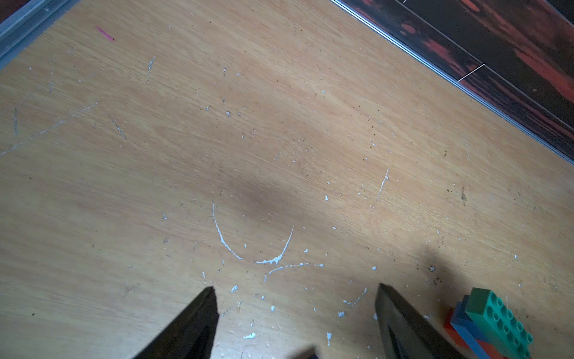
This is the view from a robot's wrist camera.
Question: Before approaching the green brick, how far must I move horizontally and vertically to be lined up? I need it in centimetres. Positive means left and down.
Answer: [-22.5, 14.2]

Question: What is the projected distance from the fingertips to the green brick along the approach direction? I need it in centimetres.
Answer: 6.2

